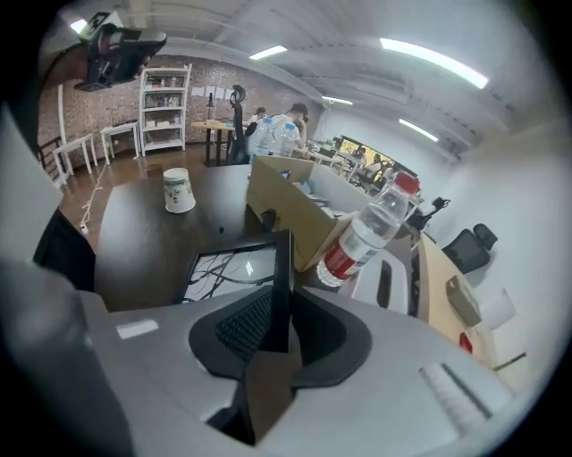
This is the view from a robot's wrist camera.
Input: How far is the point at (x=349, y=176) from me, looking through this camera? Round it. Don't use digits.
Output: three hundred fifty-six centimetres
Input: What is the depth value of the point at (x=269, y=110)? Round it. Don't use digits.
Output: three hundred forty-six centimetres
Input: Does the point at (x=370, y=145) or the point at (x=203, y=239) sit farther from the camera?
Output: the point at (x=370, y=145)
Input: How far are the point at (x=244, y=284) and the point at (x=307, y=245) from each other? Round it. Don't use digits.
Output: twelve centimetres
Input: dist the point at (x=349, y=176) to the point at (x=370, y=145)? Round it. Don't use digits.
Output: one hundred sixty-one centimetres
